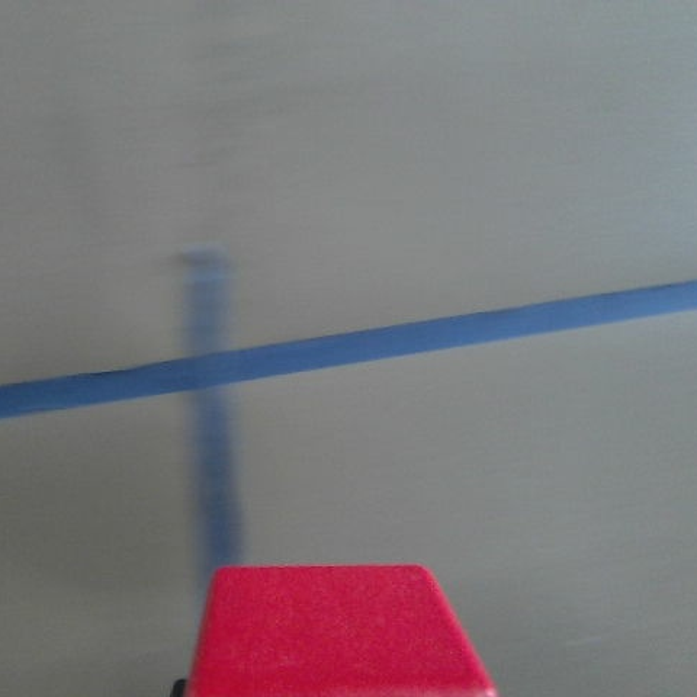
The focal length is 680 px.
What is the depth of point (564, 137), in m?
0.216
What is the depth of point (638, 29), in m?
0.219
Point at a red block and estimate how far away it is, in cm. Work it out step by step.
Location: (286, 630)
Edge pixels: (201, 630), (462, 630)
Size in pixels = 462 - 201 = 261 px
Real size ≈ 3.4 cm
Distance from the camera = focal length * real size / size in pixels = 680 * 3.4 / 261 = 8.9 cm
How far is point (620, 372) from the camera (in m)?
0.220
